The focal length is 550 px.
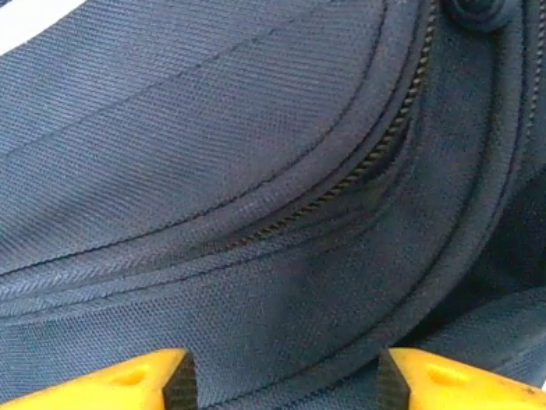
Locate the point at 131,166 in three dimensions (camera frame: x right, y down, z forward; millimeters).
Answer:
(-27, -7, 105)

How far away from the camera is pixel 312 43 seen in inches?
3.66

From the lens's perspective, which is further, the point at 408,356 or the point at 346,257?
the point at 346,257

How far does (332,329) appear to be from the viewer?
0.378 feet

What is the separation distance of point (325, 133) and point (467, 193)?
37 millimetres

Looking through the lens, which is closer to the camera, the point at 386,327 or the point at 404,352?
the point at 404,352

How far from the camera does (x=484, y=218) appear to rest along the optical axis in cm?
11.3

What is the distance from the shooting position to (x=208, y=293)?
0.11 metres

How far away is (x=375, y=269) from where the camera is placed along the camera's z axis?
0.372 feet

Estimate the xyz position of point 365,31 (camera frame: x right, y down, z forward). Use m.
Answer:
(0.016, -0.029, 0.091)

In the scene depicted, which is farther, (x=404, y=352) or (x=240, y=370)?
(x=240, y=370)

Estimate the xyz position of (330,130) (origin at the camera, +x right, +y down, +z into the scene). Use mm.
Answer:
(10, -13, 96)

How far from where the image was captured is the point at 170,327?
116 mm

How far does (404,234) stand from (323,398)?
0.04m

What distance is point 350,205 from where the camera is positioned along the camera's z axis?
10.7cm

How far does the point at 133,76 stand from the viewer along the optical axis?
0.331 ft

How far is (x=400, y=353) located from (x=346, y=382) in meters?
0.03

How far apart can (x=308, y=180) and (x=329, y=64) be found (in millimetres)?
21

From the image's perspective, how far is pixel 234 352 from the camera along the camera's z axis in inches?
4.54

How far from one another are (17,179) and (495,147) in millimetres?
99
